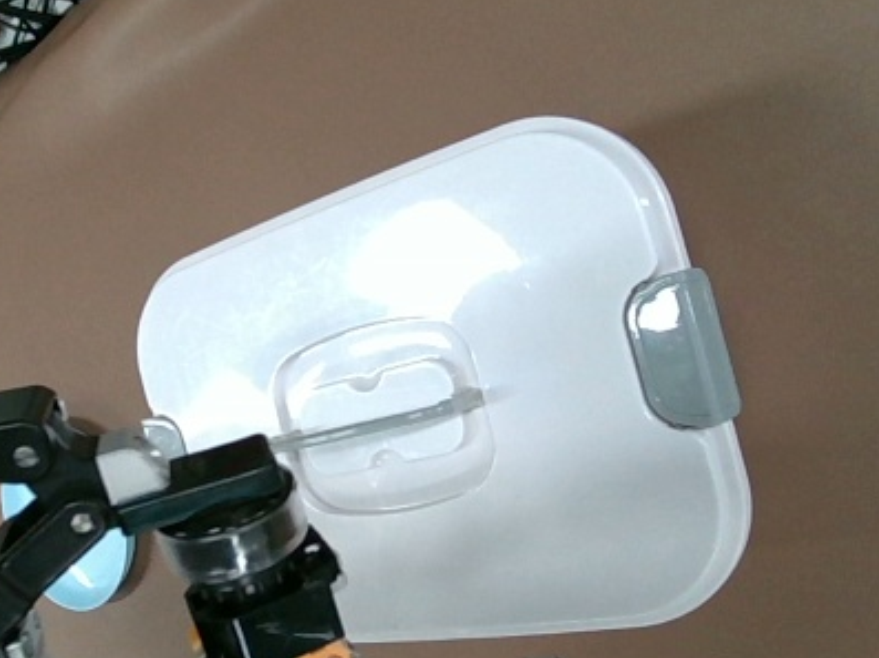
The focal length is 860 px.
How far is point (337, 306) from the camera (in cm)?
45.8
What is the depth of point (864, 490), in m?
0.46
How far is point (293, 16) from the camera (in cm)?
61.6
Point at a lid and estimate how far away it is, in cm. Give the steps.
Position in the image: (470, 342)
Edge pixels: (365, 183), (544, 631)
Apparent size = √((544 - 365)² + (631 - 183)²) = 482 px
Physical size ≈ 23.9 cm
Distance from the camera = focal length × physical size / apparent size = 860 × 23.9 / 482 = 42.6 cm
